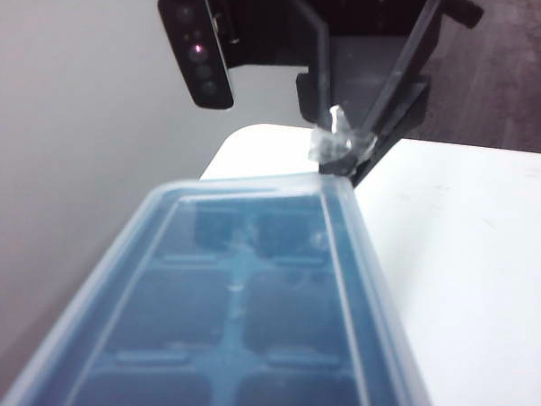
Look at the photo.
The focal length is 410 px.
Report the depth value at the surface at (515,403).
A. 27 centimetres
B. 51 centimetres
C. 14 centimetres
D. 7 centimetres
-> A
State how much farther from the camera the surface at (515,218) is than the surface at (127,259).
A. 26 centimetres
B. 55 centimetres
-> A
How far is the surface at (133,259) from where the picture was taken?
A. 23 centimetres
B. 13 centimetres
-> B
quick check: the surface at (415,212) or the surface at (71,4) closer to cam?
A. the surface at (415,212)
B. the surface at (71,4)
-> A
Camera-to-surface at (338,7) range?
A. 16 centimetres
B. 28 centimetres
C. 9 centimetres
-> A
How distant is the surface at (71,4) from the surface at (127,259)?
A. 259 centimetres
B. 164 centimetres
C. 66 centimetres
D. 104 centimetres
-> C
